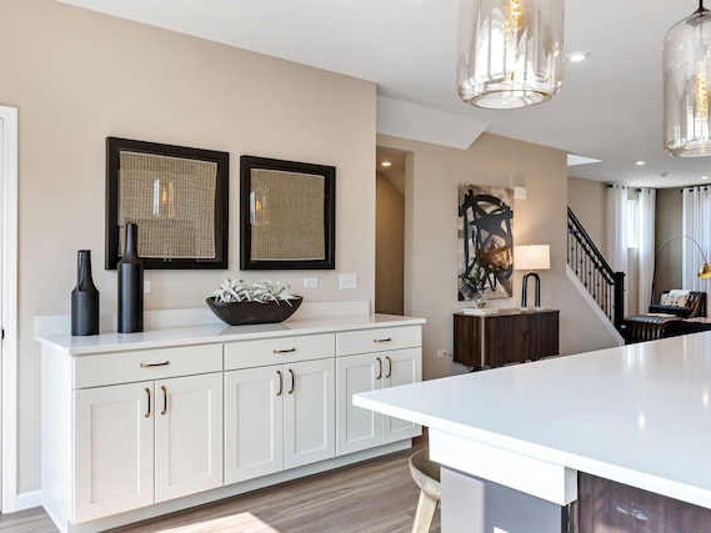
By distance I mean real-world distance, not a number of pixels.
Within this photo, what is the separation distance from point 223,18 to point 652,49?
281 centimetres

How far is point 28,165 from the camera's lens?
2960 mm

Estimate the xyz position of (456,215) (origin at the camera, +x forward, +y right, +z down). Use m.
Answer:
(5.79, 1.03, -0.52)

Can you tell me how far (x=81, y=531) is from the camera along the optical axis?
2.67m

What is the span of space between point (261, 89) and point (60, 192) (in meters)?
1.48

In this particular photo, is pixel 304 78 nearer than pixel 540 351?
Yes

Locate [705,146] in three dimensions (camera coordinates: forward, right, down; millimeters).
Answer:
(2071, 1266, -434)

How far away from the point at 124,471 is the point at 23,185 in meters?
1.58

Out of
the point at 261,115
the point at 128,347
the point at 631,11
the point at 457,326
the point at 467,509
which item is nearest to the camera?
the point at 467,509

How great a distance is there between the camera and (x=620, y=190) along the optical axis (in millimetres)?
10113

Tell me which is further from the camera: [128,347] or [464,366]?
[464,366]

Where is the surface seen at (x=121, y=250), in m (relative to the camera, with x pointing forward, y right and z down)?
(3.21, -1.34, -0.09)

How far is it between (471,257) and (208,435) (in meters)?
3.72

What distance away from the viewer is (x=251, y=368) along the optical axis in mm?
3132

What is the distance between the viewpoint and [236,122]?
12.2ft

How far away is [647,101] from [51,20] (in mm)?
4689

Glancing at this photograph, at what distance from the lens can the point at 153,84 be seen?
11.1 ft

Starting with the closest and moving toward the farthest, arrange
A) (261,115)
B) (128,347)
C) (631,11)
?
(128,347)
(631,11)
(261,115)

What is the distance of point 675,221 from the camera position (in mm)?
10762

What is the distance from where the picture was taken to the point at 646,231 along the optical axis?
1066 centimetres

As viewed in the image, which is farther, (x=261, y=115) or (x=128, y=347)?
(x=261, y=115)

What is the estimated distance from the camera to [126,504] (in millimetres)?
2690

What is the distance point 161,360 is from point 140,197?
1034 mm
